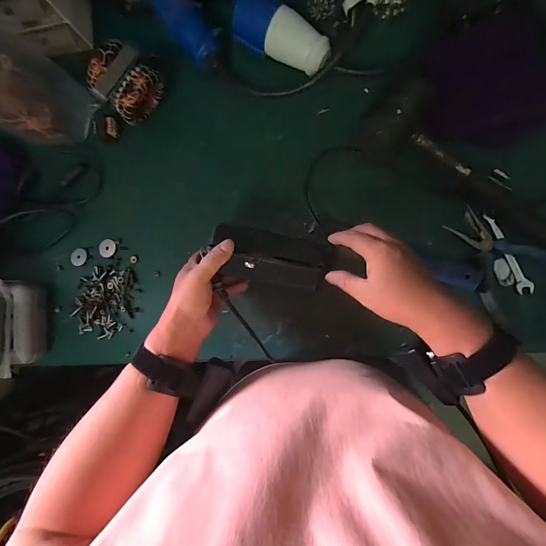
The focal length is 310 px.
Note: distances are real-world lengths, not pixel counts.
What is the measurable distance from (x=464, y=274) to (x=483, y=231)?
6.4cm

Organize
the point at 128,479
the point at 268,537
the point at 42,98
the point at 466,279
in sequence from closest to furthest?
the point at 268,537, the point at 128,479, the point at 466,279, the point at 42,98

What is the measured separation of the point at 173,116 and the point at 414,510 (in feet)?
1.78

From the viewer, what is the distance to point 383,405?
27.4 centimetres

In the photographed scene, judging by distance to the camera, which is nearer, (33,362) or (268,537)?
(268,537)

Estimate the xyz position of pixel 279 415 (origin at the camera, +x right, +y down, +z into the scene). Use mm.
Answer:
(6, 126, 270)

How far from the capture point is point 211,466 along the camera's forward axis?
9.13 inches

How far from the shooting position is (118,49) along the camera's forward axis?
0.41 m

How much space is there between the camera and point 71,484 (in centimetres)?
26.3

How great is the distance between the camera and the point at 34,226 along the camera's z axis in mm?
466

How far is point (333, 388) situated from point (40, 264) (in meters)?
0.48

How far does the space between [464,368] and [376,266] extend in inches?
4.49

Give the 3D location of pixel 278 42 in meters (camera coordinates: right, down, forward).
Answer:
(0.008, -0.320, 0.423)

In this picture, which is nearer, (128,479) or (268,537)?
(268,537)

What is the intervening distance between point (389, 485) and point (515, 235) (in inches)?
14.69

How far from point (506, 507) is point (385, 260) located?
0.649ft

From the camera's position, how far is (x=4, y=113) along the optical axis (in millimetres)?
445

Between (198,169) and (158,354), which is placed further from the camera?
(198,169)

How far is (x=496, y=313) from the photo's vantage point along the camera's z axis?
1.314 ft

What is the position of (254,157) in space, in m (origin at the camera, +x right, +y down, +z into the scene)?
(-0.028, -0.174, 0.461)

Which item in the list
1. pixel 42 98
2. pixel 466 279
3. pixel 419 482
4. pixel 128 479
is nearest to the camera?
pixel 419 482

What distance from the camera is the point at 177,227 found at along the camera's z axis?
0.48m

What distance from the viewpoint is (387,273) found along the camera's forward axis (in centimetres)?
29.2
